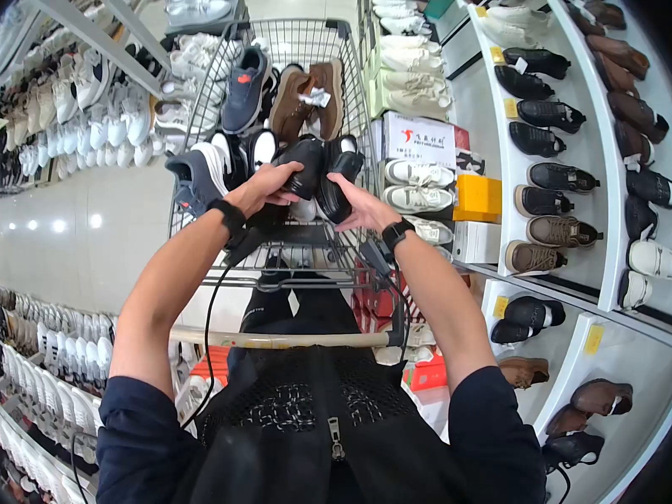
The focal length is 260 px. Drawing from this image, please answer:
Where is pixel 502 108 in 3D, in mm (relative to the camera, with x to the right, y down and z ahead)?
(575, -481, 644)

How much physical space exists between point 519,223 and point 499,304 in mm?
288

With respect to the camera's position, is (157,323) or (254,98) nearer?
(157,323)

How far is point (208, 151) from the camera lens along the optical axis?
0.482 meters

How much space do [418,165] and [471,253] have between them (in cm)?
42.2

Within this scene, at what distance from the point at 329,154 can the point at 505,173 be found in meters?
0.587

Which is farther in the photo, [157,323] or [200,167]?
[200,167]

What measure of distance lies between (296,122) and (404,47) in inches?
26.17

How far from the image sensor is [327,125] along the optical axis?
2.437 feet

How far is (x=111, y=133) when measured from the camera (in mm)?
708

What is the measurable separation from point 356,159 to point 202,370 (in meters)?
1.188

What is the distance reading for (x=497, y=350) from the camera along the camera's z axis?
32.33 inches

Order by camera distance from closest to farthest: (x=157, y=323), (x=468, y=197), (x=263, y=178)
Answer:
1. (x=157, y=323)
2. (x=263, y=178)
3. (x=468, y=197)

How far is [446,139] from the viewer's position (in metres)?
1.012

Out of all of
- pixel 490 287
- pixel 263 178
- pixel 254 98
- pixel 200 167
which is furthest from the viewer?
pixel 490 287

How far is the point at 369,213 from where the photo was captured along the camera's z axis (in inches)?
18.06

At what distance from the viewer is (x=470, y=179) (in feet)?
3.069

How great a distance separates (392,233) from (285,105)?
1.671ft

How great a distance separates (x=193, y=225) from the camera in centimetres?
29.1

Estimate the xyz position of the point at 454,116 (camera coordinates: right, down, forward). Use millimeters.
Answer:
(795, -887, 1413)

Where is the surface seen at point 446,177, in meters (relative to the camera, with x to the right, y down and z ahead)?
(0.419, -0.277, 0.887)

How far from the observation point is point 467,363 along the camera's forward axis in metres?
0.264

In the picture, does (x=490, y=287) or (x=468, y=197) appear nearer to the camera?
(x=490, y=287)
